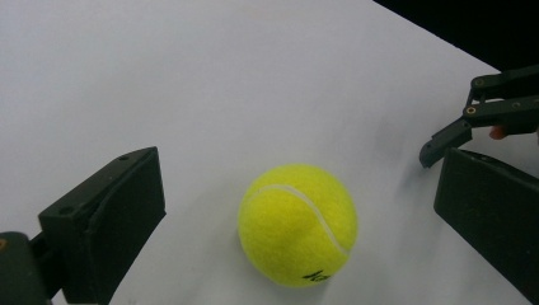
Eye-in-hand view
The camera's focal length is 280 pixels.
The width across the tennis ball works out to 6.2 cm.
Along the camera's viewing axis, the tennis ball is 12.7 cm out.
